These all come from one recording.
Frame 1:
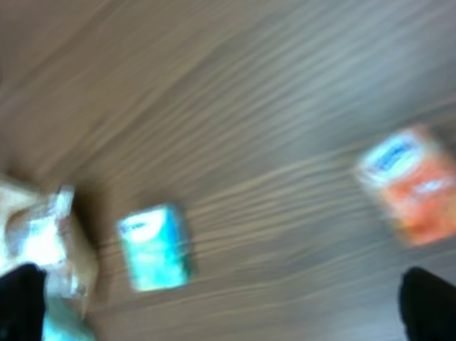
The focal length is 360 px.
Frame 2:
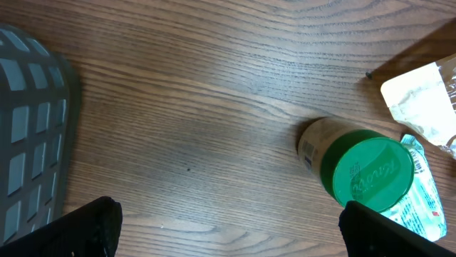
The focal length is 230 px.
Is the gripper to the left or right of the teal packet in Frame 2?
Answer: left
